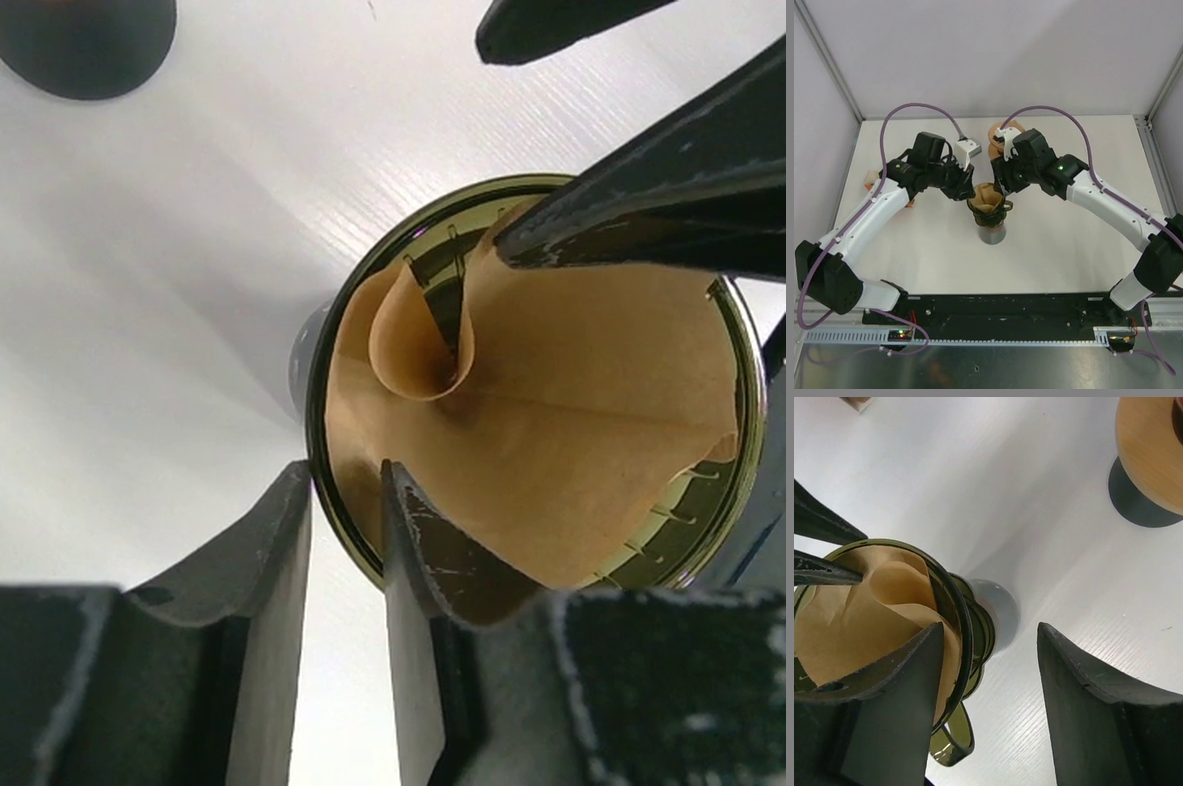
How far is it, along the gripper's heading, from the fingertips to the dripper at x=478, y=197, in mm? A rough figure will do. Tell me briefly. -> Close to 52 millimeters.
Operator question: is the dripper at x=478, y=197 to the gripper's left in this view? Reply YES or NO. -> NO
